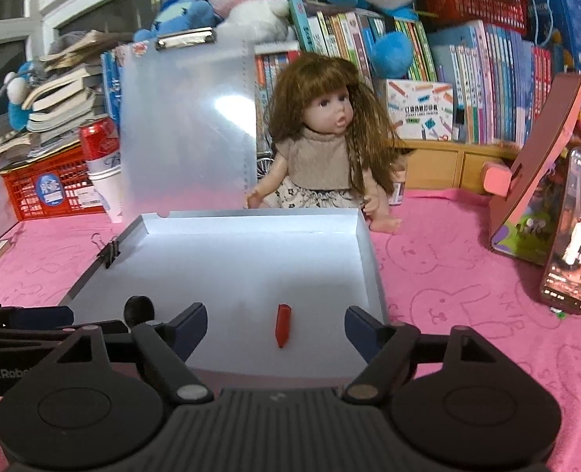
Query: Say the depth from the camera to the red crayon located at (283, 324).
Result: The red crayon located at (283, 324) sits about 23.4 centimetres away.
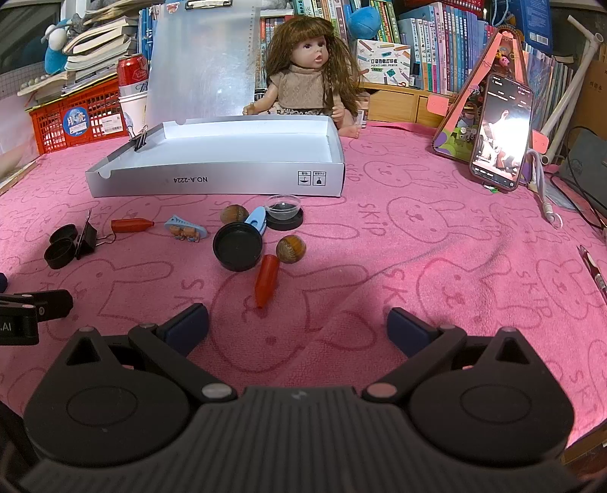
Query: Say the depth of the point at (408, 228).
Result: The point at (408, 228) sits about 23.9 centimetres away.
